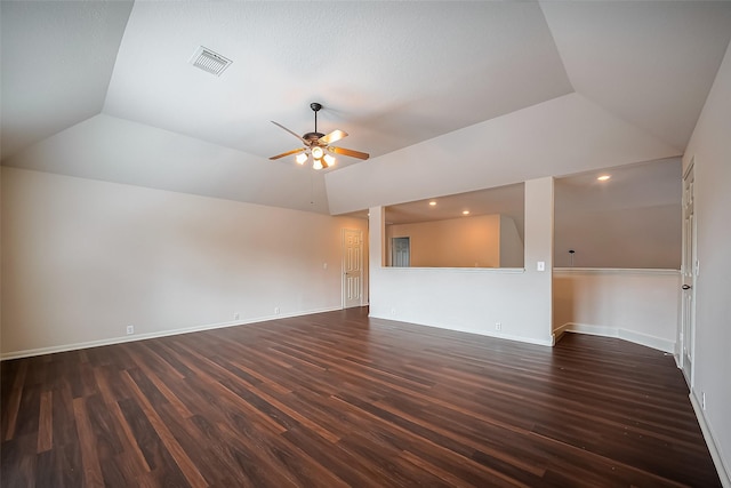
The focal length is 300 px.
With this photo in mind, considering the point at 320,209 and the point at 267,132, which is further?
the point at 320,209

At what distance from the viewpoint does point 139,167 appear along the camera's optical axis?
4.68 meters

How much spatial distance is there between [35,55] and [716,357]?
5.11 m

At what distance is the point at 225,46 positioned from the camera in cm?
244

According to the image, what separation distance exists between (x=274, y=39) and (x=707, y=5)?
266 cm

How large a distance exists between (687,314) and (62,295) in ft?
26.0

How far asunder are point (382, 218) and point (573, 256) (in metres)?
5.04

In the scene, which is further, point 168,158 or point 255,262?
point 255,262

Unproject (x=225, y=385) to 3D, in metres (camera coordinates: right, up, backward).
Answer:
(-1.47, -1.49, -3.13)

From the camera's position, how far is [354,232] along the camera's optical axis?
8.45 meters

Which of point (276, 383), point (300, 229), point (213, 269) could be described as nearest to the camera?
point (276, 383)

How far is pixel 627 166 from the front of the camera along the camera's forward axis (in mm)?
3771

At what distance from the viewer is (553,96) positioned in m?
3.27

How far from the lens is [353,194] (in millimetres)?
6578

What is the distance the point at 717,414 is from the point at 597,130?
2.90 metres

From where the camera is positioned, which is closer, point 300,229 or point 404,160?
point 404,160

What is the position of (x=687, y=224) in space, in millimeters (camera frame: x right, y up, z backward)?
(3436, 207, -3188)

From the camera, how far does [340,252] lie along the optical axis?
808 centimetres

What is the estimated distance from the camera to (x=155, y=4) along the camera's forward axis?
2.01 meters

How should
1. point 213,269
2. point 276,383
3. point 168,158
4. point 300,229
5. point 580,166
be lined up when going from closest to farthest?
1. point 276,383
2. point 580,166
3. point 168,158
4. point 213,269
5. point 300,229

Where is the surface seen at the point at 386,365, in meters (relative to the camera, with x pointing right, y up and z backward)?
(0.26, -1.50, -3.69)

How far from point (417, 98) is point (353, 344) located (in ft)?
11.5

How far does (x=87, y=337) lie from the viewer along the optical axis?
15.0ft
